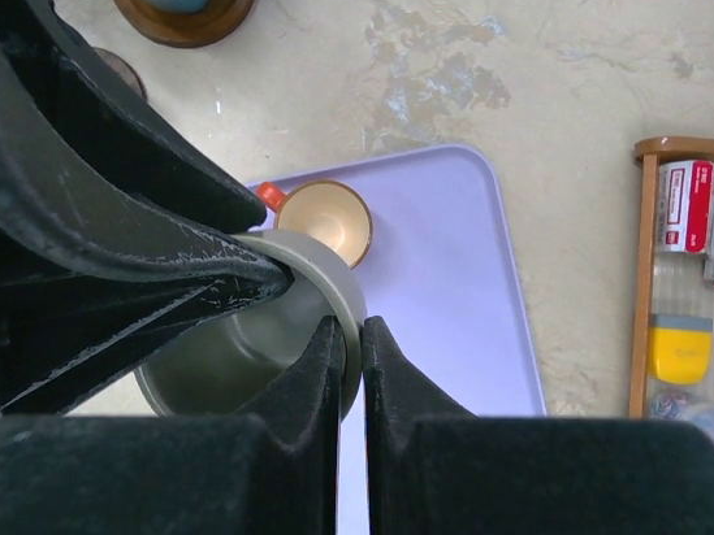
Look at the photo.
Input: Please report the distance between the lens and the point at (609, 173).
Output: 0.410 metres
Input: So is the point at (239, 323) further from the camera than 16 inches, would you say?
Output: no
